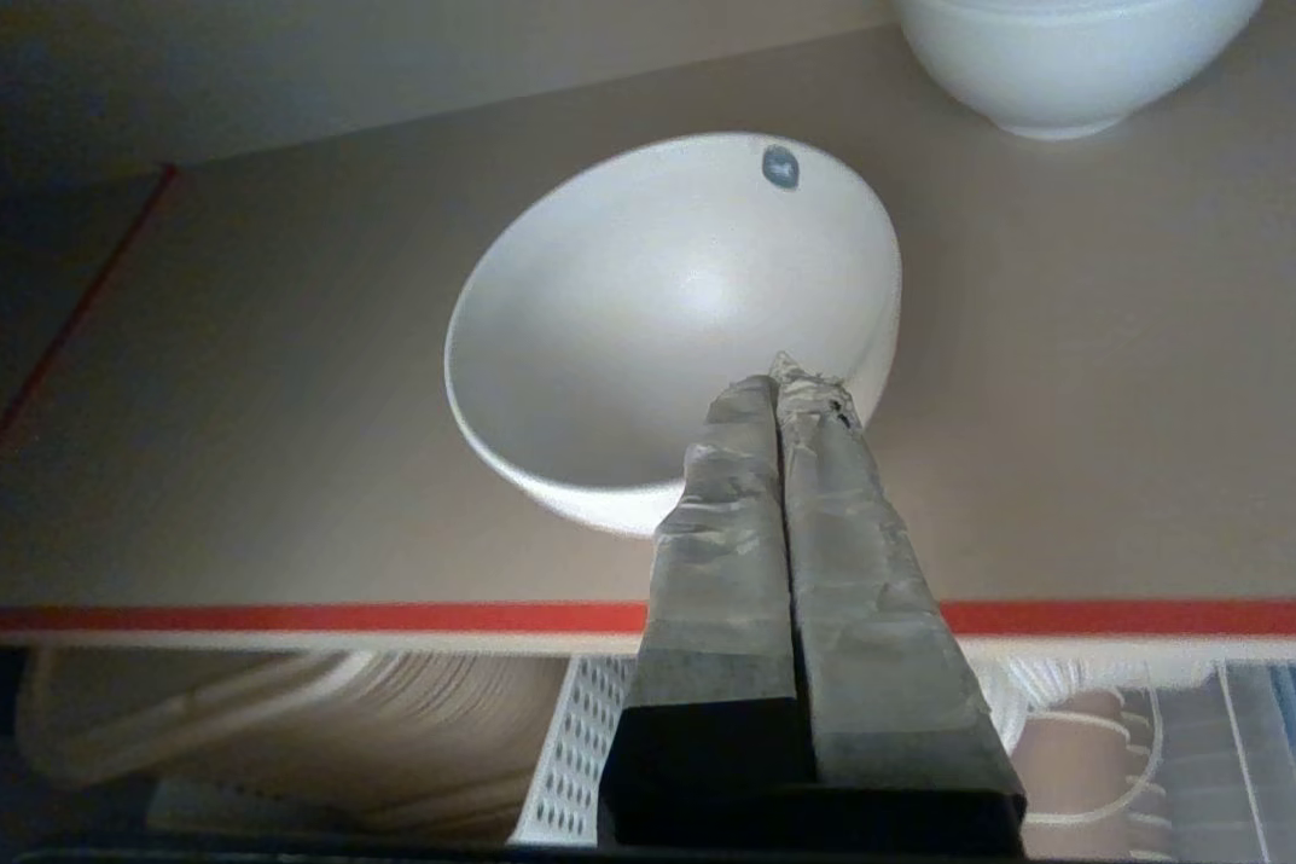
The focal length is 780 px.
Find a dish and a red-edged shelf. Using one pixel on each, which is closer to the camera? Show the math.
Dish: pixel (645, 315), depth ≈ 24.7 cm
Red-edged shelf: pixel (238, 412), depth ≈ 30.9 cm
Depths: 24.7 < 30.9
Closer: dish
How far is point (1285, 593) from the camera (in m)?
0.175
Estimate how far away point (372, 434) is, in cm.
28.2
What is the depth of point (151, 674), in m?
0.367
